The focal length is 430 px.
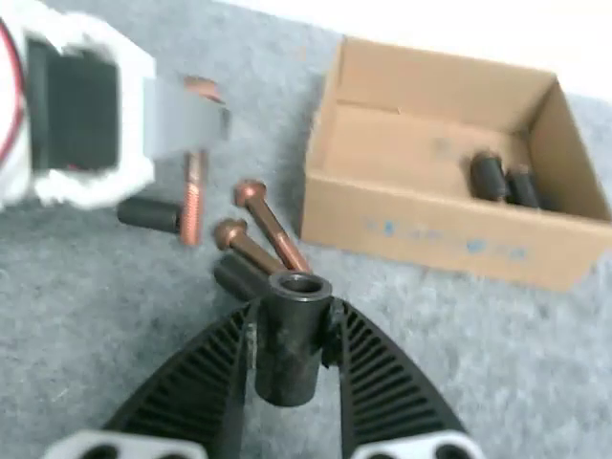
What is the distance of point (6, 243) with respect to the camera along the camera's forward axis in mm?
223

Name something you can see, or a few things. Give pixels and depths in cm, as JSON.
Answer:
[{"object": "black sleeve", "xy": [290, 345], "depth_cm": 11.7}]

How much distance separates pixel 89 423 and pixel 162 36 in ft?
1.087

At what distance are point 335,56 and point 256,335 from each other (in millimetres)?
226

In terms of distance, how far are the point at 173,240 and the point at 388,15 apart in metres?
0.299

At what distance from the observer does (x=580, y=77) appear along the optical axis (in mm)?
378

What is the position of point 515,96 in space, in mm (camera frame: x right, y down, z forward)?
(140, -95, 307)

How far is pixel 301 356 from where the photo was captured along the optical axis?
11.9 centimetres

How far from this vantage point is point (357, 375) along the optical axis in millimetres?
96

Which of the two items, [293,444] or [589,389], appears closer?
[293,444]

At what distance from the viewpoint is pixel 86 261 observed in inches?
8.64

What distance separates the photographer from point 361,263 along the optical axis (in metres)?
0.233

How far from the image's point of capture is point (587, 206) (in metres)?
0.226

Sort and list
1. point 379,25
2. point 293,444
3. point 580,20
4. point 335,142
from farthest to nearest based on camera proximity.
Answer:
point 379,25
point 580,20
point 335,142
point 293,444

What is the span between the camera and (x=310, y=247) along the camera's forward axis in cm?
23.7

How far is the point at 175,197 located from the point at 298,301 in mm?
166

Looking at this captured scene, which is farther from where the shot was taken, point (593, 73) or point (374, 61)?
point (593, 73)

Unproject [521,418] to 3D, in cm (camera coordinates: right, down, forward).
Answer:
(8.7, 8.1, 18.5)
